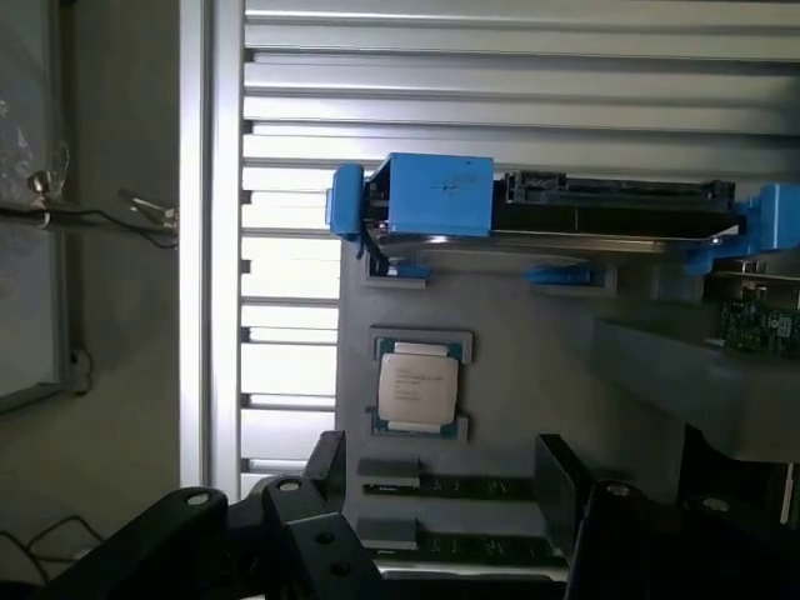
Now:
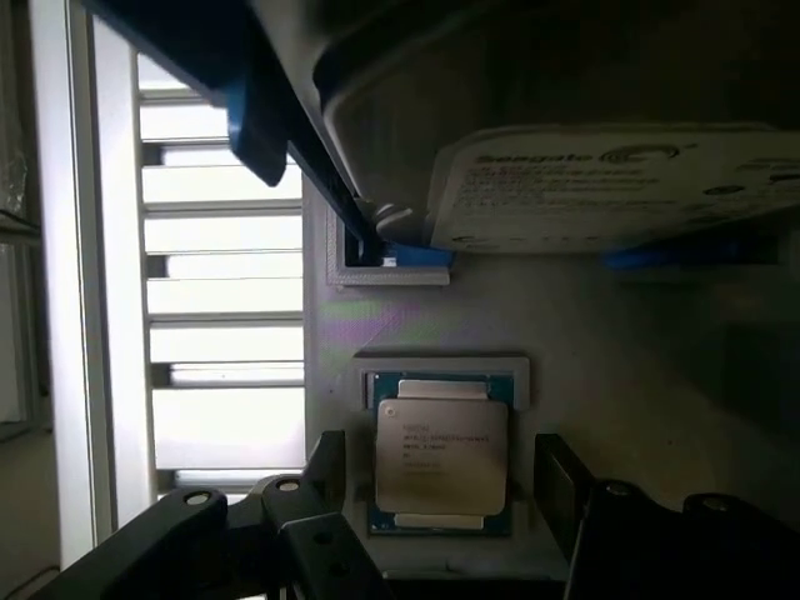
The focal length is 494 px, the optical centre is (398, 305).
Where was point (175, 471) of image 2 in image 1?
[252, 395]
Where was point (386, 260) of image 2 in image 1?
[390, 270]
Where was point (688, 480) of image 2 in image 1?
[567, 413]
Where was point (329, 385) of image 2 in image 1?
[353, 344]
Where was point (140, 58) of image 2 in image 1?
[244, 136]
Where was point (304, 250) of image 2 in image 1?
[341, 261]
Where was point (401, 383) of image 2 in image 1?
[396, 344]
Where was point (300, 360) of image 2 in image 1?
[335, 329]
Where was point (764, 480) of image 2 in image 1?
[612, 414]
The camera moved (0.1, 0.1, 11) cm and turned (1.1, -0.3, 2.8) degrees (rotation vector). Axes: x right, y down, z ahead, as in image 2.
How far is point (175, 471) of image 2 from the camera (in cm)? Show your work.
Same point in image 1: (252, 395)
Lens distortion: small
With the camera's turn undone = (252, 395) rotated by (-1.1, 0.3, -2.8) degrees = (259, 412)
Shift in x = 259 − 175 = 84 px
Pixels from centre = 259 − 398 = -139 px
Depth = (focal length × move right − pixels from centre × move ahead) ÷ shift = (494 × 0.1 − (-139) × 11) ÷ 84 = (49.4 − (-1529)) ÷ 84 = 1578.4 ÷ 84 = 18.8 cm
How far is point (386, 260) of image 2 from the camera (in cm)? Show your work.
Same point in image 1: (390, 270)
Lens distortion: small
With the camera's turn undone = (390, 270) rotated by (-1.1, 0.3, -2.8) degrees = (391, 280)
Shift in y = 280 − 260 = 20 px
Pixels from centre = 280 − 305 = -25 px
Depth = (focal length × move down − pixels from centre × move ahead) ÷ shift = (494 × 0.1 − (-25) × 11) ÷ 20 = (49.4 − (-275)) ÷ 20 = 324.4 ÷ 20 = 16.2 cm
